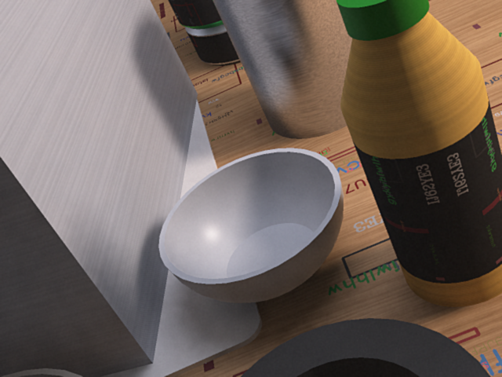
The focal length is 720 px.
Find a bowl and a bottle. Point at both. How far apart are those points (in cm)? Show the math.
Bowl: pixel (255, 226), depth ≈ 39.0 cm
Bottle: pixel (426, 148), depth ≈ 25.8 cm
Offset in the image plane ≈ 7.0 cm
Depth offset = 39.0 - 25.8 = 13.2 cm
Distance = sqrt(offset in the image plane^2 + depth offset^2) = sqrt(7.0^2 + 13.2^2) = 14.9 cm
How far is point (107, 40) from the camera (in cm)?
41.4
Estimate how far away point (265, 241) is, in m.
0.380
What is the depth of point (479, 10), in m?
0.493
